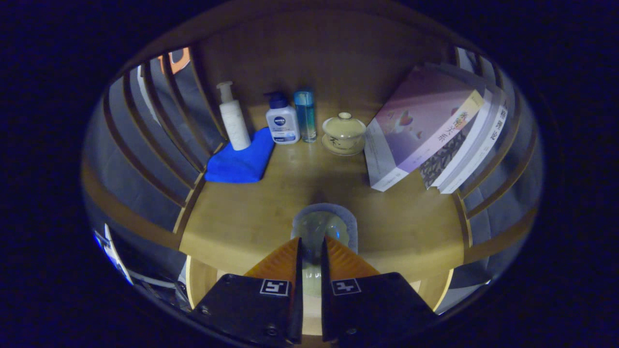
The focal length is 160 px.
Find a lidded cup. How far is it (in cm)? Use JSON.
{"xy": [344, 133], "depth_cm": 26.2}
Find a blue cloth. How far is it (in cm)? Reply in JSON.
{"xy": [239, 161], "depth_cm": 28.0}
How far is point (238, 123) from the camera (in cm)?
28.0
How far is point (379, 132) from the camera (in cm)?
26.3
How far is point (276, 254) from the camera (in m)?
0.105
